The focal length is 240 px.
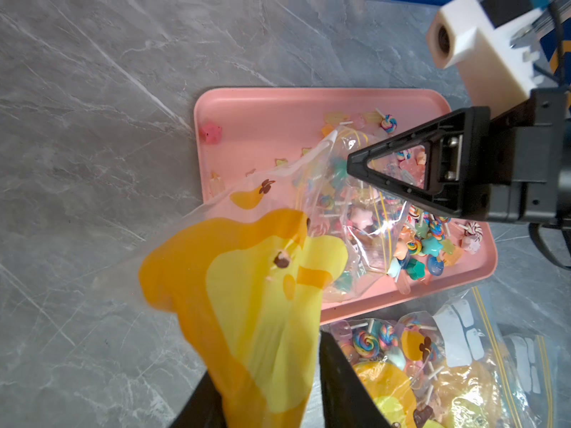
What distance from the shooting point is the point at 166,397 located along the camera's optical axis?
22.0 centimetres

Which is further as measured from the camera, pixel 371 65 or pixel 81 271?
pixel 371 65

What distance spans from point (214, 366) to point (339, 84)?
368 mm

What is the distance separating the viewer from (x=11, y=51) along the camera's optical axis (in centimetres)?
24.5

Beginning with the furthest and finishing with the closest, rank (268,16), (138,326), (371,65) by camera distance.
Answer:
(371,65) → (268,16) → (138,326)

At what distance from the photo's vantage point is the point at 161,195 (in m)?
0.25

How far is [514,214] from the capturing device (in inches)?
5.12

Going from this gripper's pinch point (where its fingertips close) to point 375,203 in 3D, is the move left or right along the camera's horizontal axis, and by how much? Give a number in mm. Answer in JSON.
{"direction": "right", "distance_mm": 75}

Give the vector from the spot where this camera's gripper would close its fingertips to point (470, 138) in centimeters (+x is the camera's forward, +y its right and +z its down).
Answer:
(5.7, 11.9, -9.4)

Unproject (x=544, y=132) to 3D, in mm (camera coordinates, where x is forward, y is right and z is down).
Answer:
(123, 131, -39)

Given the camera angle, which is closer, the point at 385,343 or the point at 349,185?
the point at 349,185

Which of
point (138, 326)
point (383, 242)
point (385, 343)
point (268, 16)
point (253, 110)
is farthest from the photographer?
point (268, 16)

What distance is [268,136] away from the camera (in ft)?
0.97

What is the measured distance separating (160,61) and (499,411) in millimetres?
525

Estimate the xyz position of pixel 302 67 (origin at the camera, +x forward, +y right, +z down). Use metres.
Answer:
(0.338, 0.023, -0.195)

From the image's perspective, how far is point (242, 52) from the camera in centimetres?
31.8

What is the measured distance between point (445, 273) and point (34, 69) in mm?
532

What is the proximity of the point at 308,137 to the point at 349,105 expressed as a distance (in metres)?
0.09

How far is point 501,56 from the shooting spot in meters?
0.15

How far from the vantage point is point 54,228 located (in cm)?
22.4

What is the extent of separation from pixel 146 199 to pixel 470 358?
0.38 m

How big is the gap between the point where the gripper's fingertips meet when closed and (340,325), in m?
0.20

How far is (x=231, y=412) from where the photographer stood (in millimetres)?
63

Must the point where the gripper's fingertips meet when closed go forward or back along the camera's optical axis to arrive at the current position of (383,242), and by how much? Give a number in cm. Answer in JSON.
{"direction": "forward", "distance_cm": 10.8}

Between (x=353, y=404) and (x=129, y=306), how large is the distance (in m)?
0.24

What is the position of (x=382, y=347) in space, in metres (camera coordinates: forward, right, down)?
(0.256, 0.101, 0.131)
